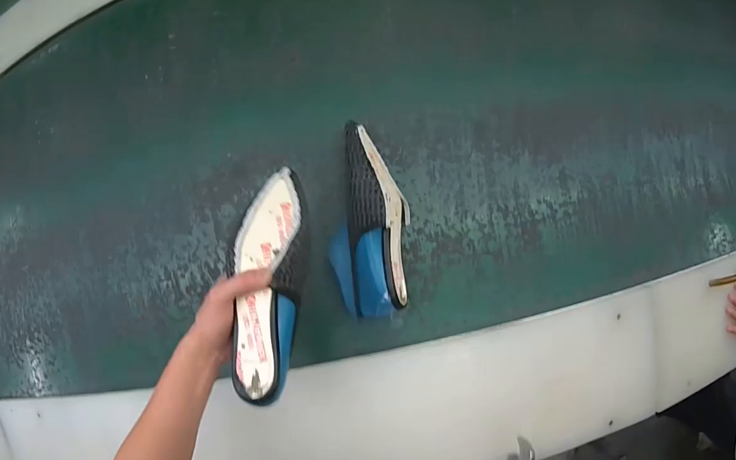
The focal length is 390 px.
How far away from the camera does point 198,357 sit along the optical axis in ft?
1.207

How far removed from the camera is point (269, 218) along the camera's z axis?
43.0cm

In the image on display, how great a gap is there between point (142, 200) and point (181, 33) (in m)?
0.349

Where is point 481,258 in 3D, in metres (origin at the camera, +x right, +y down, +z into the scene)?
(0.179, 0.042, 0.592)

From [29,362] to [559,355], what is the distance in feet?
3.423

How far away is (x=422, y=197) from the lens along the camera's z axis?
1.979 ft

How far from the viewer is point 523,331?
0.545m

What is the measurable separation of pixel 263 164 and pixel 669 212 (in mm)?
775

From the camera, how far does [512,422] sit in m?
0.521

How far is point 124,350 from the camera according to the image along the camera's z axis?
22.28 inches

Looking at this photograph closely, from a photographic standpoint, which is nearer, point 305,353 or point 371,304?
point 371,304

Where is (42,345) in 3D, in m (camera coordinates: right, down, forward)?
(-0.674, 0.219, 0.570)

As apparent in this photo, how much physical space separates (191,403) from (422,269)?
380mm

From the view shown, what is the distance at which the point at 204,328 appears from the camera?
37.6cm

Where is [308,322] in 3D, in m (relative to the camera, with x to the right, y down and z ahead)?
(-0.096, 0.149, 0.609)

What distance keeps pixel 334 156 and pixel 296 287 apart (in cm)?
26.4

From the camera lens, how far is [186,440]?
1.103 ft

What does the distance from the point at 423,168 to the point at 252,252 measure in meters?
0.316

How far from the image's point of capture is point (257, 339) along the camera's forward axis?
37.9 centimetres
